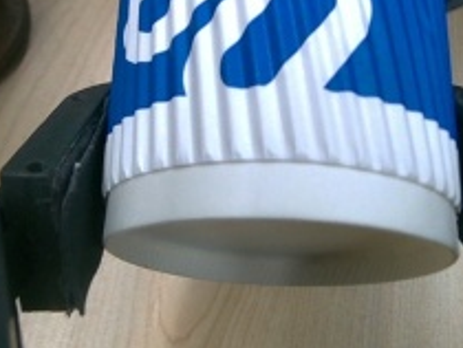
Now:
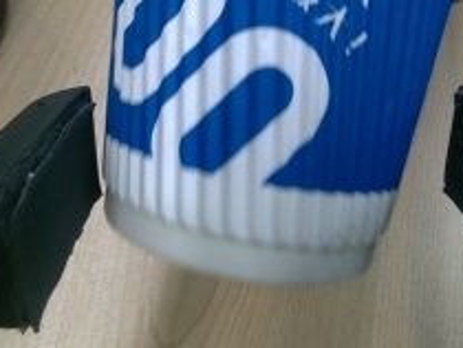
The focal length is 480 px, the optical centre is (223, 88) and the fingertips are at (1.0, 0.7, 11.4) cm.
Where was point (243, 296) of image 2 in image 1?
[245, 295]
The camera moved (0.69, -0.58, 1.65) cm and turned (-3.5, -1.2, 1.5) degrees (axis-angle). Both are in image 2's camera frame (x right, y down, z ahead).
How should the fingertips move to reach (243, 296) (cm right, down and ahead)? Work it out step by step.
In image 1: (245, 295)
Lens distortion: small
With the camera's turn undone = (245, 295) rotated by (3.5, 1.2, -1.5) degrees = (259, 261)
Parallax in y = 261 - 296 = -35 px
Pixels from centre = 261 - 88 = 173 px
Depth = (focal length * move down - pixels from centre * move ahead) / parallax = (480 * (-0.58) - 173 * 1.65) / (-35) = (-278.4 - 285.45) / (-35) = -563.85 / (-35) = 16.1 cm
Right of the camera = (x - centre x) * depth / focal length = (243 - 223) * 16.1 / 480 = 0.7 cm
Down from the camera = (y - centre y) * depth / focal length = (296 - 88) * 16.1 / 480 = 7.0 cm
From the fingertips = (right, down, depth) - fingertips = (0.7, 7.0, 16.1) - (1.0, 0.7, 11.4) = (-0.3, 6.3, 4.7) cm
Between the fingers? no
